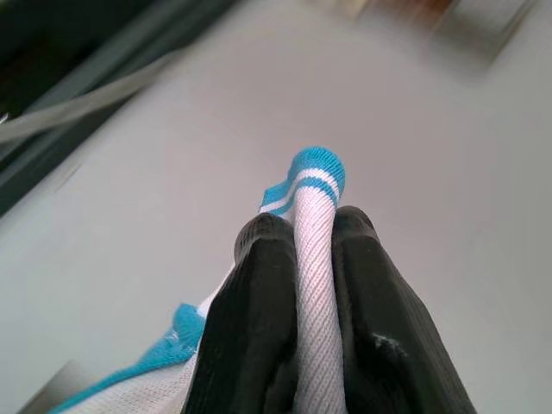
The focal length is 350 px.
Can you tell how far the spot at pixel (215, 37) is from the camera? Answer: 32.3 in
What's the camera's distance to the spot at pixel (316, 340)? Answer: 2.4 in
How far away from the viewer does the spot at pixel (292, 231) sit? Answer: 3.0 in
what is distance of the spot at pixel (253, 235) to the camera Answer: 2.8 in
What's the distance to the spot at pixel (276, 257) from the camera position? Answer: 2.5 in
